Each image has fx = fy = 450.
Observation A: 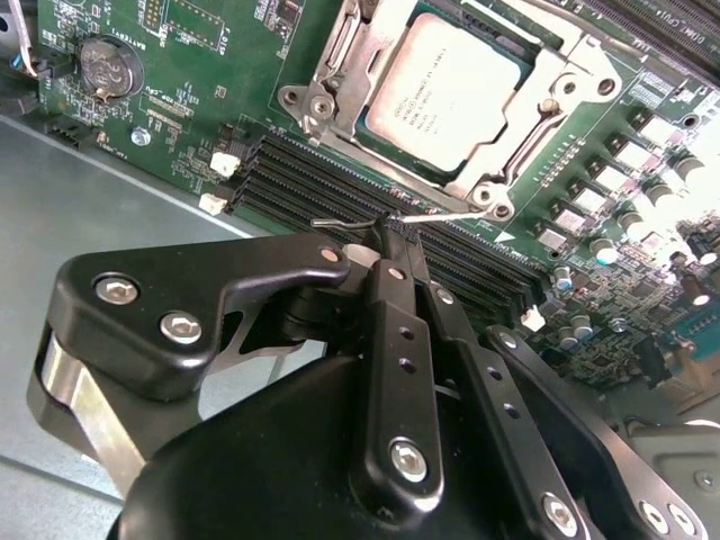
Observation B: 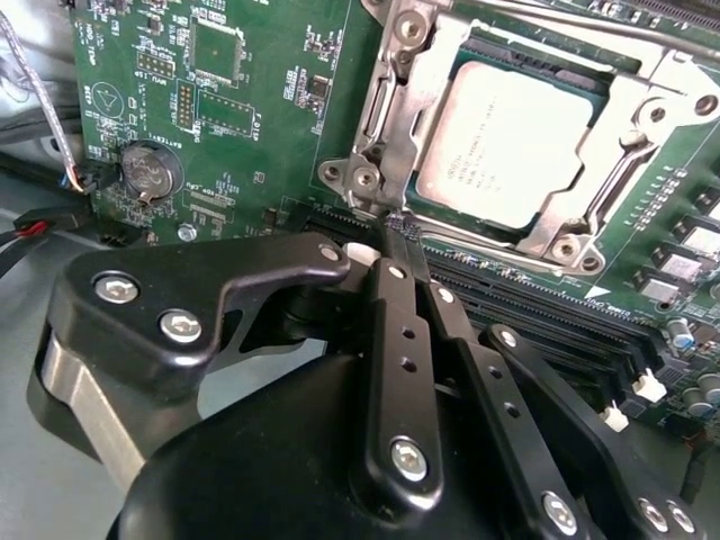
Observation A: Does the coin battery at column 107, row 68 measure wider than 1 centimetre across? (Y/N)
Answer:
Y
